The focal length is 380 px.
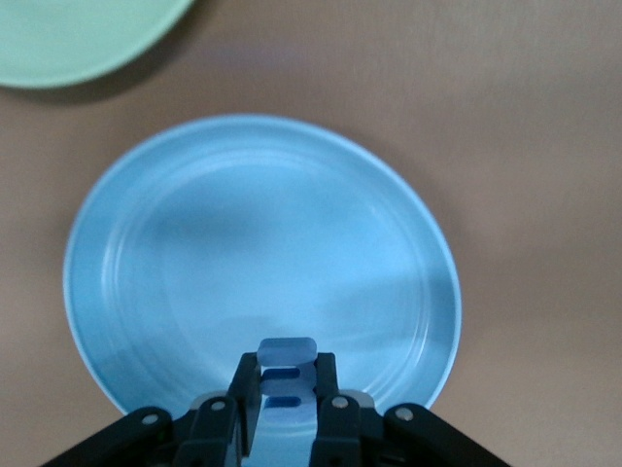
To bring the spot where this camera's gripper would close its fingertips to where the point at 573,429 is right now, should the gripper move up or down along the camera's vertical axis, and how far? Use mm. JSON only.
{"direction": "down", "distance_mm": 54}

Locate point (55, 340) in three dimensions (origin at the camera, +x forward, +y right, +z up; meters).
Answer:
(0.230, -0.159, -0.065)

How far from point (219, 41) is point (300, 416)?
0.169 meters

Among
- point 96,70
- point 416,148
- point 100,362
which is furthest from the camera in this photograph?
point 100,362

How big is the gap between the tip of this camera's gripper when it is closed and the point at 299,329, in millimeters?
43

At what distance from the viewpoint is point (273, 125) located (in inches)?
6.18

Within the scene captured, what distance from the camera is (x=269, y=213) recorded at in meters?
0.189

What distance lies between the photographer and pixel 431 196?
186mm

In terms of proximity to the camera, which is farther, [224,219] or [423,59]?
[224,219]

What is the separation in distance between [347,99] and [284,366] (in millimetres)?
122

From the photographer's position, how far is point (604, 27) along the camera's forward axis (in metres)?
0.160

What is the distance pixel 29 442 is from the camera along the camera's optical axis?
256 mm

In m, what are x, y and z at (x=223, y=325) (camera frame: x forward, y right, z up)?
(0.211, -0.051, -0.051)

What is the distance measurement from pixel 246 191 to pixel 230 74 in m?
0.055

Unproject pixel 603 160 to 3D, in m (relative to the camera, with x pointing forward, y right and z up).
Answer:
(0.174, 0.136, 0.035)

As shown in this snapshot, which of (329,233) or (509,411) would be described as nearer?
(329,233)

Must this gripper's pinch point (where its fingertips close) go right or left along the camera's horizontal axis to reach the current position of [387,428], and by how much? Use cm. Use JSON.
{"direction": "right", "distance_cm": 3.2}

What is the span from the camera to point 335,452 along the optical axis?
0.287 ft

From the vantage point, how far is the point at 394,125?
0.178 metres

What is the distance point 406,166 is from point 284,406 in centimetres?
12.1

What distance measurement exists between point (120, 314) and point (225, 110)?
0.124 m

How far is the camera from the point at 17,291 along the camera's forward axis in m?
0.223

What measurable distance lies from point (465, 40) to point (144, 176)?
159mm

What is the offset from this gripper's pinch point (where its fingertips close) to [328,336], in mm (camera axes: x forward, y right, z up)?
(42, 19, 5)

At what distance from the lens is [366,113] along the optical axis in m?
0.177

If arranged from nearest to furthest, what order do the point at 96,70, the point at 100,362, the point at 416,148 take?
1. the point at 96,70
2. the point at 416,148
3. the point at 100,362

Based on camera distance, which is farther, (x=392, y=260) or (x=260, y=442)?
(x=260, y=442)
